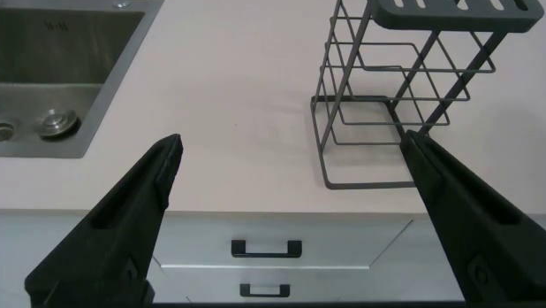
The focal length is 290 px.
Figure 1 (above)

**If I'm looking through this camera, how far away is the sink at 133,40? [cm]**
55.0

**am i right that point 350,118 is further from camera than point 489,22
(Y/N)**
Y.

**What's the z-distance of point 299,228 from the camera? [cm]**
39.3

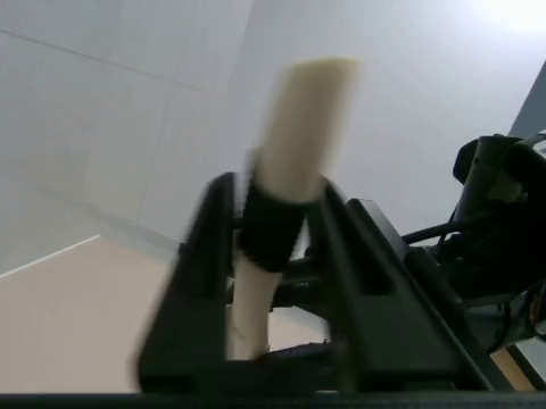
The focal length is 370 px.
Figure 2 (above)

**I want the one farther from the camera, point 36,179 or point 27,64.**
point 36,179

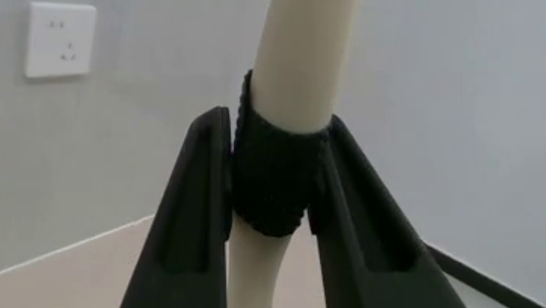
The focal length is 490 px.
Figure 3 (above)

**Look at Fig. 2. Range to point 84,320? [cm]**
51.2

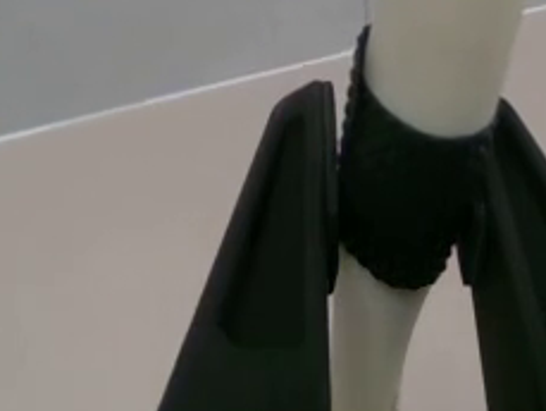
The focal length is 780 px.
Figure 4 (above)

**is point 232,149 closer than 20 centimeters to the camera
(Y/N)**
N.

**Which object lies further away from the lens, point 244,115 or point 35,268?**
point 244,115

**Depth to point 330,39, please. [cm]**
62.6

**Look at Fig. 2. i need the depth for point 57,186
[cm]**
60.9

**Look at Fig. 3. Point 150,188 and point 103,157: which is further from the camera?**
point 150,188

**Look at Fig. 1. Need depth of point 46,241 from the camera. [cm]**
39.0

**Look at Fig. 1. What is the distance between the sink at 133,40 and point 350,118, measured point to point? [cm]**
43.4

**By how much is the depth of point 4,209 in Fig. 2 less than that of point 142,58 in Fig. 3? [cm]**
11.4

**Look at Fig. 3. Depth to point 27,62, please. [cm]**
49.0

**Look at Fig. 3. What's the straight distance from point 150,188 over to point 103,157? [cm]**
12.5

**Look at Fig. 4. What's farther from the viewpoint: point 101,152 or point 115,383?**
point 101,152

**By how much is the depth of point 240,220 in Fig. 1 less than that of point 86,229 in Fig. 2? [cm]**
34.4

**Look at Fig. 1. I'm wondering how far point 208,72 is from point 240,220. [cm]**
26.4

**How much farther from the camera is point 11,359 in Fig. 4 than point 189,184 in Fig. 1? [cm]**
7.9

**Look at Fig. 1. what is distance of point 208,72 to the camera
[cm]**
49.3

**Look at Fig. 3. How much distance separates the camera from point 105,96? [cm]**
59.6

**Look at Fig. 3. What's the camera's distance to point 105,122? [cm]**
61.4

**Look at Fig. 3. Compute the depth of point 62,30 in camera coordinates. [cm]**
50.9

